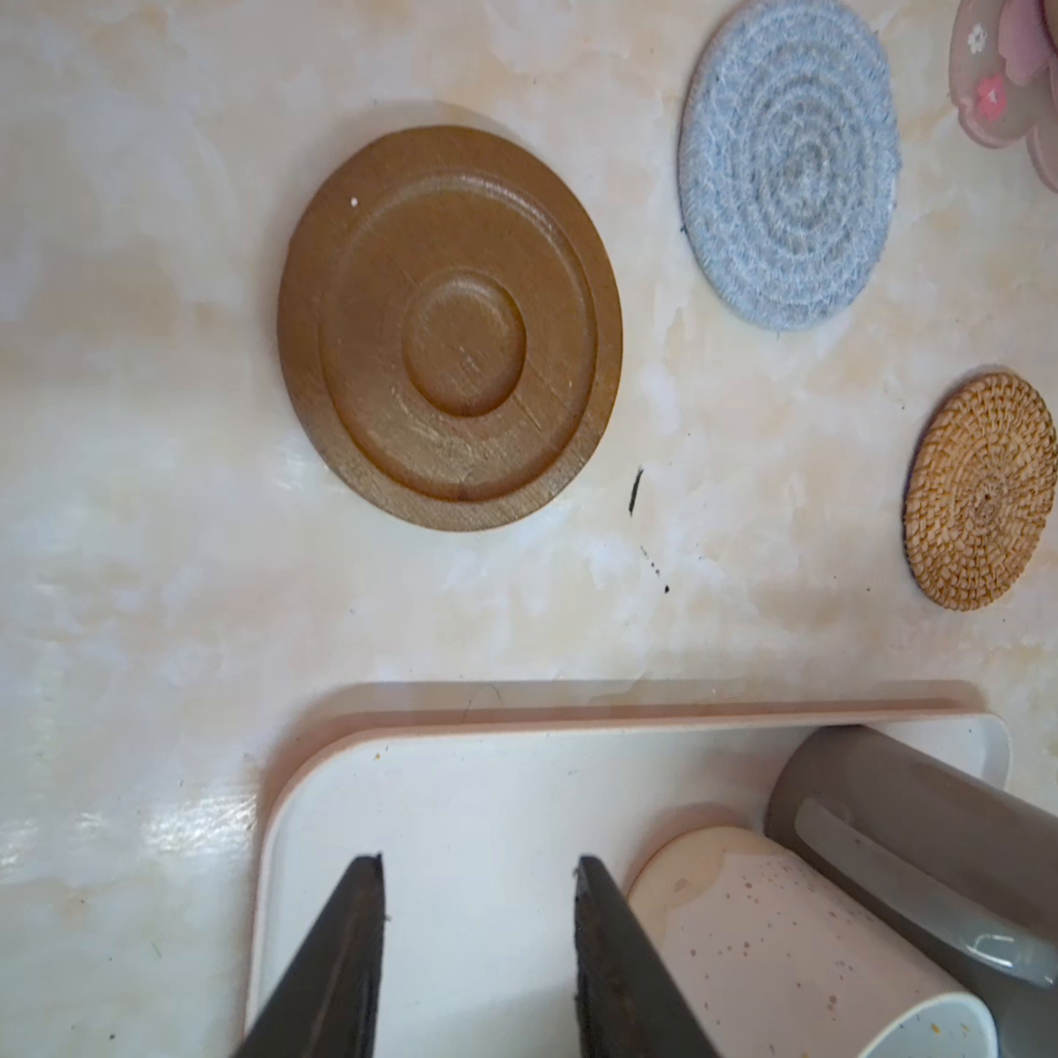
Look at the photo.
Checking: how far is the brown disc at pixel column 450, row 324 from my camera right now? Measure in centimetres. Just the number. 18.7
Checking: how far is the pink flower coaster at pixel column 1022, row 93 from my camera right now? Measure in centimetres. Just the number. 26.8
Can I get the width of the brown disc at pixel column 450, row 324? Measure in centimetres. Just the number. 10.8
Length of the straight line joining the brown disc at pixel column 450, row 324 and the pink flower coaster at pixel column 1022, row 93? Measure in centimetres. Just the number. 28.8
